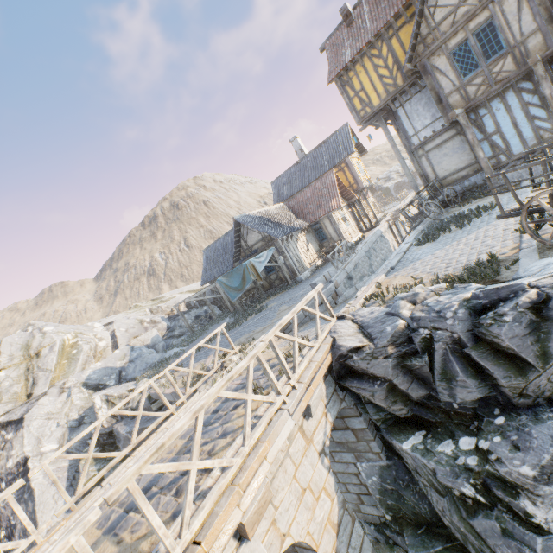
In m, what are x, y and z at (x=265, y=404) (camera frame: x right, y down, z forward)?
(-0.21, 2.54, 5.47)

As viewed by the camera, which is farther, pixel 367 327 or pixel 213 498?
pixel 367 327

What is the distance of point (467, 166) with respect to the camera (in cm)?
1499

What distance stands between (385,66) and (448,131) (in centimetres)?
489

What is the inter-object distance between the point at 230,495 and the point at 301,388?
2159 millimetres

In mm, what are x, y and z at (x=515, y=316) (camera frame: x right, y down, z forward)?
(3919, 659, 4535)

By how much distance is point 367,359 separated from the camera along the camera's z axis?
5973 millimetres

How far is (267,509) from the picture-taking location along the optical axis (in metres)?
4.25

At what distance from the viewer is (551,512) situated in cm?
429

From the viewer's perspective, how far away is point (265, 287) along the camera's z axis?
21.7m

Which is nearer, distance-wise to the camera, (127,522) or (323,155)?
(127,522)

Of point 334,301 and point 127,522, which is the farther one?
point 334,301

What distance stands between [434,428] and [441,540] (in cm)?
249

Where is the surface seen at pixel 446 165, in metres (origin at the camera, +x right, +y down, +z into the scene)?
(9.57, -6.26, 15.59)

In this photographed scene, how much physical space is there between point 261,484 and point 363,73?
19368mm

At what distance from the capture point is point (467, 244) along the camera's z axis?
842 centimetres

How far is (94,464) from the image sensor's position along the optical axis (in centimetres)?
1306

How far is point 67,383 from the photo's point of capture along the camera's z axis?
17.7m

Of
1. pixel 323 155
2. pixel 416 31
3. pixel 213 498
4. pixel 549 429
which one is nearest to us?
pixel 213 498

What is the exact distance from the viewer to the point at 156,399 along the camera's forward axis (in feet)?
40.4

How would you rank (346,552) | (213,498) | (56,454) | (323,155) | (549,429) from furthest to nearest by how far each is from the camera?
(323,155) → (56,454) → (346,552) → (549,429) → (213,498)

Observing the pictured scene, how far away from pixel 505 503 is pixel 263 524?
4.17 m

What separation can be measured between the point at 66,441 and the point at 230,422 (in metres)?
15.3
